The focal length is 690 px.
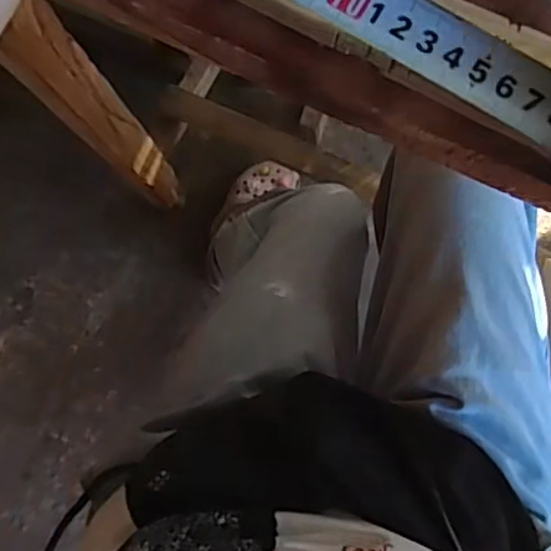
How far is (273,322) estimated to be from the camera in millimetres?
577

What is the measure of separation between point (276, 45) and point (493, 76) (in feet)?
0.32

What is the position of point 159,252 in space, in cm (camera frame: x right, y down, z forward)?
(-19.1, -4.1, 118.0)

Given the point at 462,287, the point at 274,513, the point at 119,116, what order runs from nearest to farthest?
the point at 274,513 → the point at 462,287 → the point at 119,116

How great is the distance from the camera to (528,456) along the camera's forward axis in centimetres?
46.4

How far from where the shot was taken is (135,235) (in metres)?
1.17

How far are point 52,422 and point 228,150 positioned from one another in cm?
52.0

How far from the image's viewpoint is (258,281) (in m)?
0.61

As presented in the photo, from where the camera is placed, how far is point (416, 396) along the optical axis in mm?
483

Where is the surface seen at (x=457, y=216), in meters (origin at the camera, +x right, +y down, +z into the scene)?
(0.132, -0.043, 0.494)

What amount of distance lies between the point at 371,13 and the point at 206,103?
0.85 m

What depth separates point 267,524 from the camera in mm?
370

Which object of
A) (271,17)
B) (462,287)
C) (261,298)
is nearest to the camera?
(271,17)

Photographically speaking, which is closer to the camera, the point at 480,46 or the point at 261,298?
the point at 480,46

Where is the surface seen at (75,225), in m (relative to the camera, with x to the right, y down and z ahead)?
(-0.318, -0.083, 1.141)

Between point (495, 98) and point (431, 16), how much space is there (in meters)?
0.04

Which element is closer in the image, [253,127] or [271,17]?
[271,17]

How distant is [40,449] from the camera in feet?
3.82

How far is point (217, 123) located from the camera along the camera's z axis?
1049 mm

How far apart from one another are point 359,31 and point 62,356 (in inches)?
40.99

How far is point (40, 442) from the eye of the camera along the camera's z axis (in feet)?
3.82

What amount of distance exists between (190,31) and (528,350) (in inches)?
13.24

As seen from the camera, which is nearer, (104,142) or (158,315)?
(104,142)
